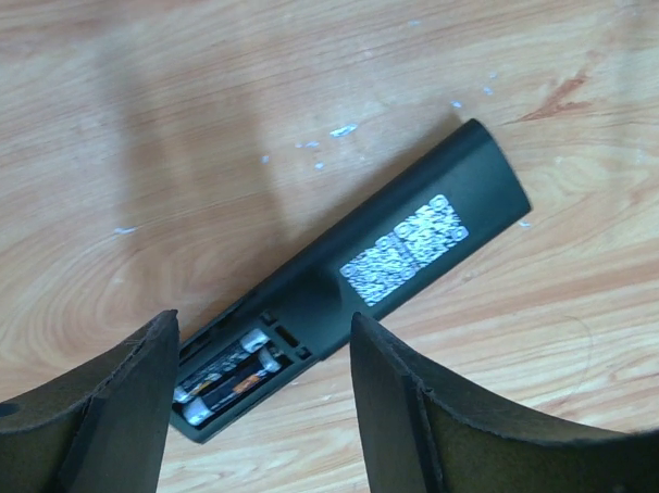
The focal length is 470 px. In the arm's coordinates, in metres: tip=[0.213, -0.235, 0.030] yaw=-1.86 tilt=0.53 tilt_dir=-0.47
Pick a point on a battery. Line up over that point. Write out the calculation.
Battery: pixel (264, 366)
Spot straight below the gripper: (259, 301)
Gap right in the picture ≈ 0.002 m
Gap up in the picture ≈ -0.025 m
Picture right, in the arm's axes = (cos(yaw), sin(yaw)) = (cos(-1.86), sin(-1.86)) = (-0.285, -0.958)
Picture up, in the arm's axes = (-sin(yaw), cos(yaw)) = (0.958, -0.285)
Move = gap right × picture right + gap up × picture up = 0.002 × (-0.285, -0.958) + (-0.025) × (0.958, -0.285) = (-0.025, 0.005) m
Goal = tip + move = (0.213, -0.235) + (-0.025, 0.005) = (0.188, -0.230) m
Distance to move = √((-0.025)² + 0.005²) = 0.025 m
Already lined up (within 0.02 m)? 0.025 ≥ 0.02, so no
